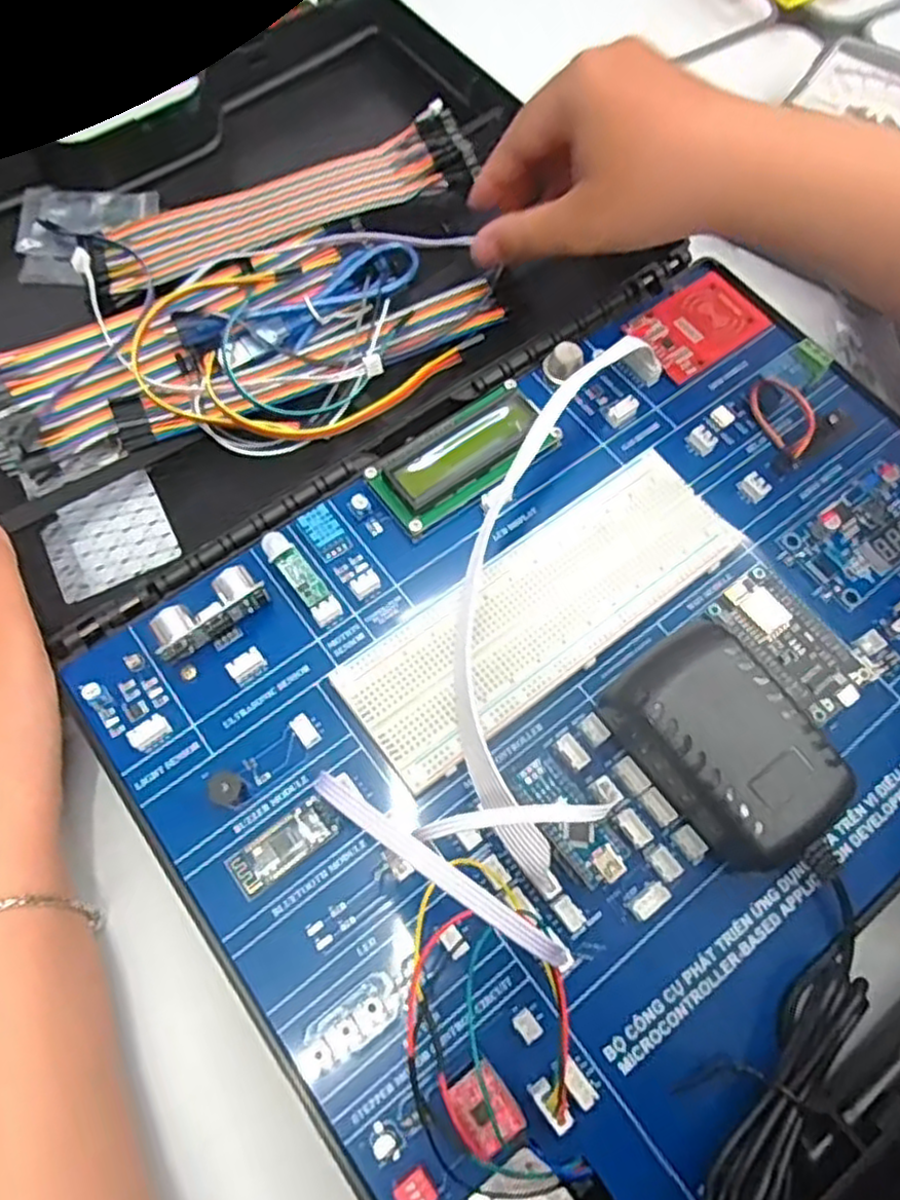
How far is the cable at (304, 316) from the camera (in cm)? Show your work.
Edges: (180, 344), (419, 262)
True size ≈ 12.7 cm
Apparent size = sqrt((419 - 180)^2 + (344 - 262)^2) = 253 px
Focal length ≈ 740 px
Depth = focal length * true size / apparent size = 740 * 12.7 / 253 = 37.1 cm
